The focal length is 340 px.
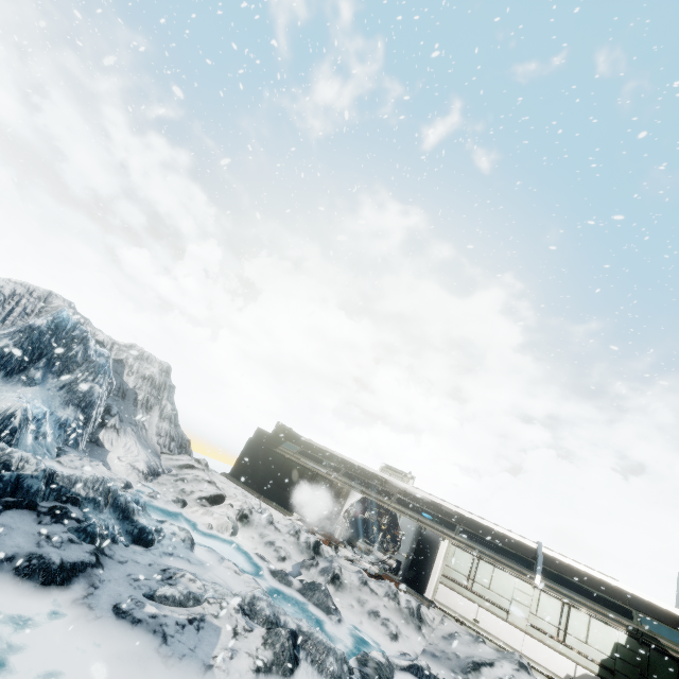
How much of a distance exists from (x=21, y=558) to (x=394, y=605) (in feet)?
40.9

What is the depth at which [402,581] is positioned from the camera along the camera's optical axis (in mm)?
16531

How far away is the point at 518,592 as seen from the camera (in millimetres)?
14828

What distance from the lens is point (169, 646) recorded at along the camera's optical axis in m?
6.08

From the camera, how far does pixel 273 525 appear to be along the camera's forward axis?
15.8m

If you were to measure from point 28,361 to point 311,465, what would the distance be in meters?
15.6

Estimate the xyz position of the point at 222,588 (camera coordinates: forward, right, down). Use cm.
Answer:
(852, -294, 625)

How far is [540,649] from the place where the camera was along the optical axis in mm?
13703

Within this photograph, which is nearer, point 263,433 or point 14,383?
point 14,383

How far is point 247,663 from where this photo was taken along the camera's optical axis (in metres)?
6.65

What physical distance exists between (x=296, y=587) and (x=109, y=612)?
752cm

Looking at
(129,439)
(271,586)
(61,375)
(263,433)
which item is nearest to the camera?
(271,586)

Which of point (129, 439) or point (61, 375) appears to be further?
point (129, 439)

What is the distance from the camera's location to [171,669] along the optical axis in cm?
572

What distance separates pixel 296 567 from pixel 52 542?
31.7ft

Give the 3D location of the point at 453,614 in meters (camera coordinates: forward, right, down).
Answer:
(15.22, 5.11, 12.34)

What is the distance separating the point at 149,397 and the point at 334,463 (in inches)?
500

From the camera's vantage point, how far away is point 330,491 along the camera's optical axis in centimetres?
2031

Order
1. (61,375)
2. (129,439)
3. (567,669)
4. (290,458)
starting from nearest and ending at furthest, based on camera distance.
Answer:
1. (567,669)
2. (61,375)
3. (129,439)
4. (290,458)

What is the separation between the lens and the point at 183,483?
1662 centimetres

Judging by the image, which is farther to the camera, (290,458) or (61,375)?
(290,458)

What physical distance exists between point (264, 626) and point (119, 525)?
15.3 ft

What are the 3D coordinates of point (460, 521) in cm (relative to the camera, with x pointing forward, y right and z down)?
(1892, 677, 1014)
